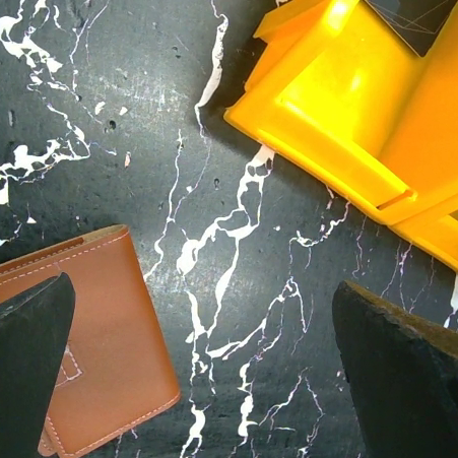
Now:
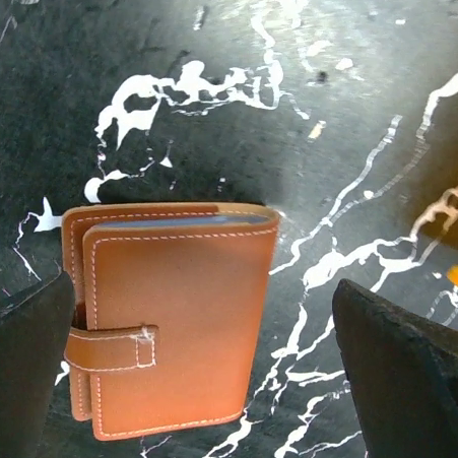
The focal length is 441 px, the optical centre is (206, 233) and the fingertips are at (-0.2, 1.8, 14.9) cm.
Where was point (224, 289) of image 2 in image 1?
[109, 292]
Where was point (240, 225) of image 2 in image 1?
[98, 239]
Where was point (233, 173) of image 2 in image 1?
[82, 210]
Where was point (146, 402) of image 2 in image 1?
[91, 411]
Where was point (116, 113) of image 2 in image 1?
out of view
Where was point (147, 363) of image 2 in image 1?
[75, 374]
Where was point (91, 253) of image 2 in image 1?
out of view
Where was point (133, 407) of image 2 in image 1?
[82, 420]
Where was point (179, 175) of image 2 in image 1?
[44, 226]
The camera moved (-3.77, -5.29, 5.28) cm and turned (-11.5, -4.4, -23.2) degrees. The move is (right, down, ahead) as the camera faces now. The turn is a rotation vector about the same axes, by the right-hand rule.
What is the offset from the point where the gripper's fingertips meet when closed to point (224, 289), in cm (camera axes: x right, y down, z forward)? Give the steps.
Match in image 1: (109, 292)
Lens distortion: small
Without the rotation = (109, 292) rotated by (11.5, 4.4, 23.2) degrees = (146, 170)
Disparity in y = 170 - 289 = -119 px
Pixels from centre = 170 - 233 = -63 px
Depth = (focal length * move down - pixels from centre * move ahead) / disparity = (441 * (-5.29) - (-63) * 5.28) / (-119) = (-2332.89 - (-332.64)) / (-119) = -2000.25 / (-119) = 16.8 cm
Right of the camera = (x - centre x) * depth / focal length = (224 - 206) * 16.8 / 441 = 0.7 cm
Down from the camera = (y - centre y) * depth / focal length = (289 - 233) * 16.8 / 441 = 2.1 cm
From the fingertips = (right, down, depth) - fingertips = (0.7, 2.1, 16.8) - (-0.2, 1.8, 14.9) = (0.9, 0.3, 1.9) cm
Between the fingers? maybe
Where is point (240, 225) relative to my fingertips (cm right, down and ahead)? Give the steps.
Match in image 1: (98, 239)
Lens distortion: small
Without the rotation = (98, 239) rotated by (11.5, 4.4, 23.2) degrees = (154, 115)
Disparity in y = 115 - 225 = -110 px
Pixels from centre = 115 - 233 = -118 px
Depth = (focal length * move down - pixels from centre * move ahead) / disparity = (441 * (-5.29) - (-118) * 5.28) / (-110) = (-2332.89 - (-623.04)) / (-110) = -1709.85 / (-110) = 15.5 cm
Right of the camera = (x - centre x) * depth / focal length = (240 - 206) * 15.5 / 441 = 1.2 cm
Down from the camera = (y - centre y) * depth / focal length = (225 - 233) * 15.5 / 441 = -0.3 cm
From the fingertips = (right, down, depth) - fingertips = (1.2, -0.3, 15.5) - (-0.2, 1.8, 14.9) = (1.4, -2.1, 0.6) cm
Between the fingers? no
